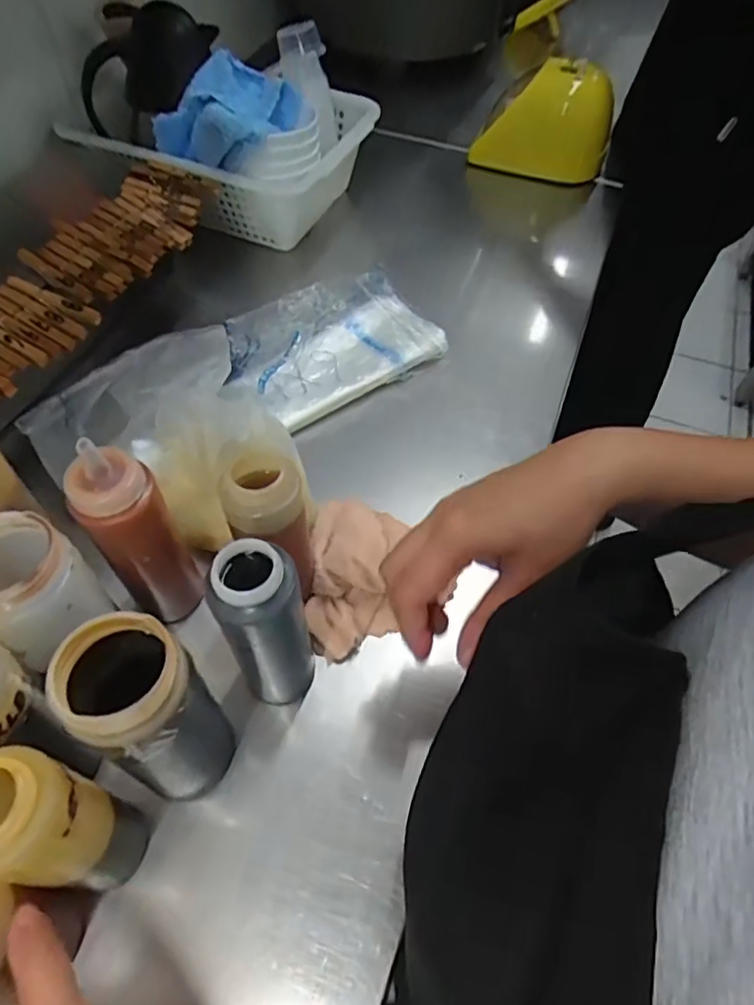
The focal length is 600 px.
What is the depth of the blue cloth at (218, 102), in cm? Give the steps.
Edges: (261, 71), (184, 159)
Real span ≈ 12.3 cm
Apparent span = √((261 - 184)² + (159 - 71)²) = 117 px
Depth = focal length × real span / apparent span = 600 × 12.3 / 117 = 63.1 cm
